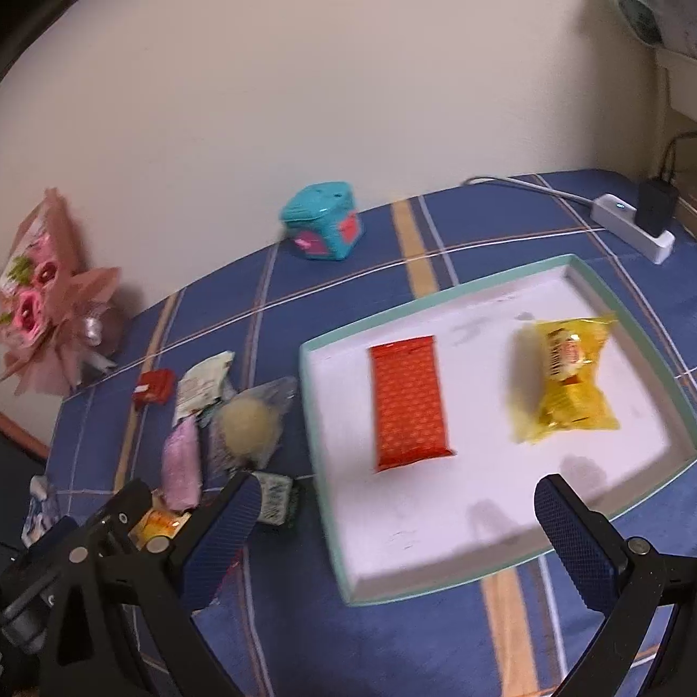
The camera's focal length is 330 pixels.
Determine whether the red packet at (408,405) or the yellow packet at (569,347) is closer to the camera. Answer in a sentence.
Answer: Between the red packet at (408,405) and the yellow packet at (569,347), the one that comes first in depth is the yellow packet.
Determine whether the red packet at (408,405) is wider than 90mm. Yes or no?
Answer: No.
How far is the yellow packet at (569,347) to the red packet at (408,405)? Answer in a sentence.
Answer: Going straight from the yellow packet at (569,347) to the red packet at (408,405) covers 13.4cm.
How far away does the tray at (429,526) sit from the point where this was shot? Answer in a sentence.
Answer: The tray at (429,526) has a depth from the camera of 22.4cm.
